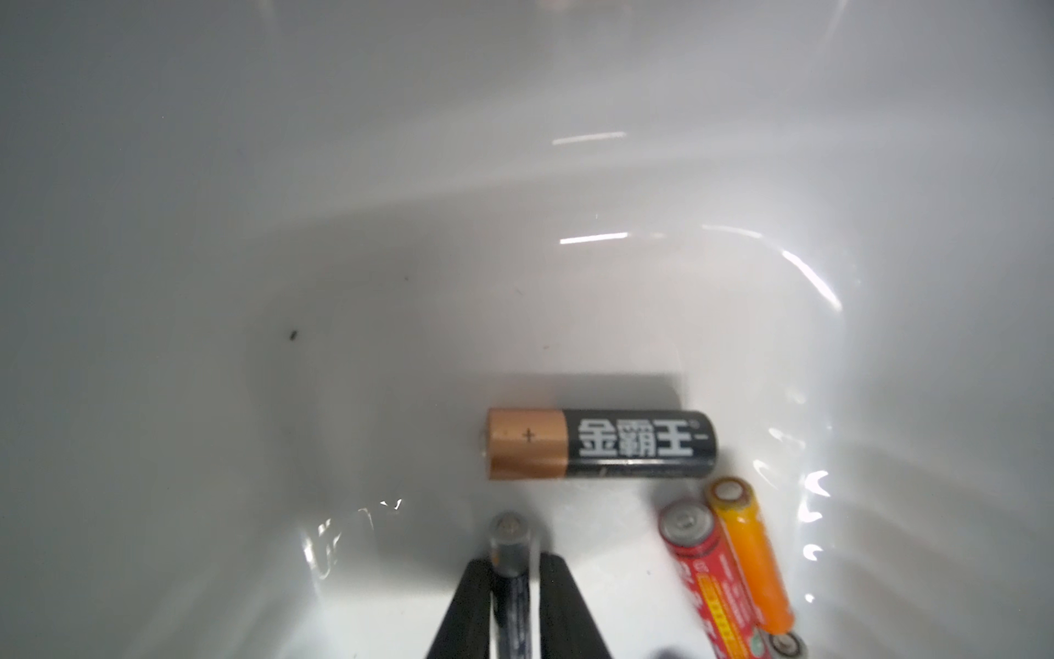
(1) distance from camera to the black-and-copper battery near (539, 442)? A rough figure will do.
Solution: Around 8 cm.
